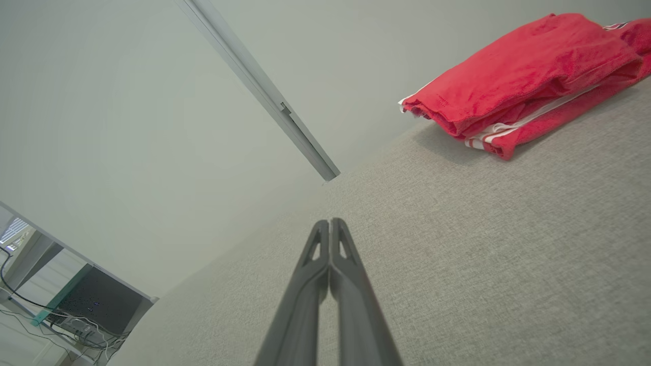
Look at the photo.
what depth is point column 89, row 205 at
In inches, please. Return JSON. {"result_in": 33.3}
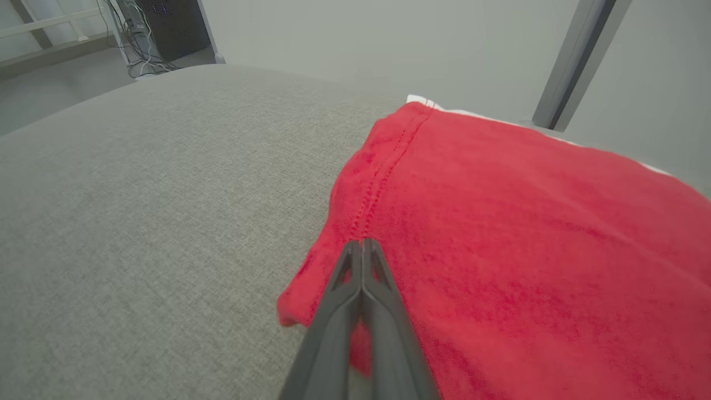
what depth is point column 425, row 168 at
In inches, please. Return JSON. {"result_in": 4.4}
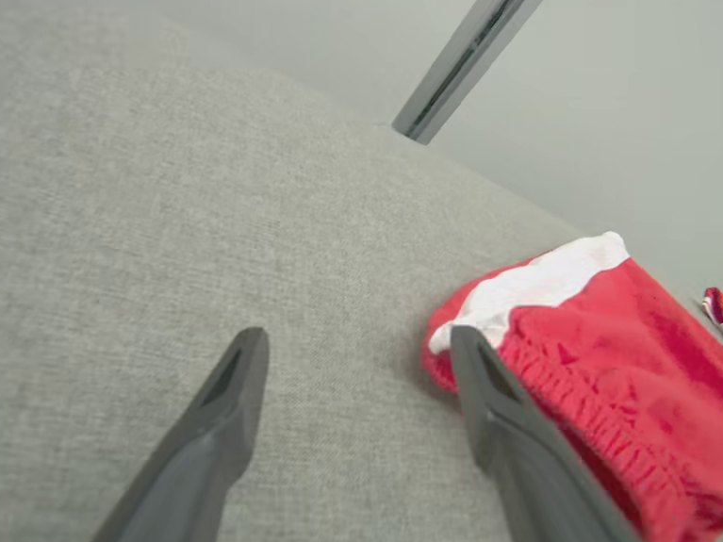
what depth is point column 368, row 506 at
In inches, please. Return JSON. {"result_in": 5.2}
